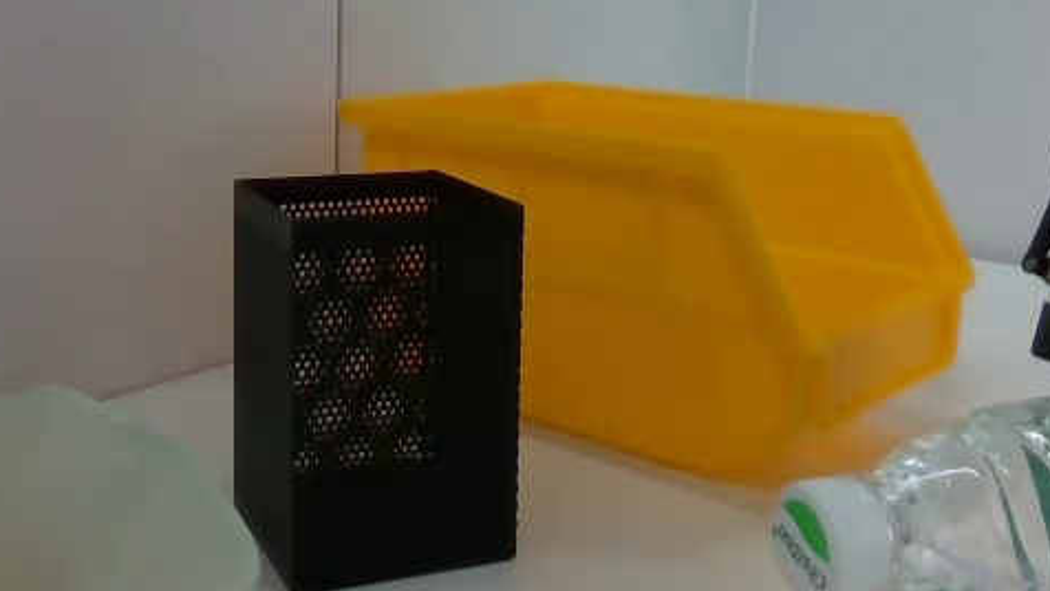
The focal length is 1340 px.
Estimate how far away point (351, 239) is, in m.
0.367
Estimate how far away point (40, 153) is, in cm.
49.2
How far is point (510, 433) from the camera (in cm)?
39.4
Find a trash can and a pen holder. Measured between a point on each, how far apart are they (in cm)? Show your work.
Trash can: pixel (684, 287), depth ≈ 45.1 cm
Pen holder: pixel (378, 375), depth ≈ 37.7 cm
Difference across the image ≈ 10.0 cm
Depth difference = 45.1 − 37.7 = 7.4 cm
Distance = √(difference across the image² + depth difference²) = √(10.0² + 7.4²) = 12.4 cm
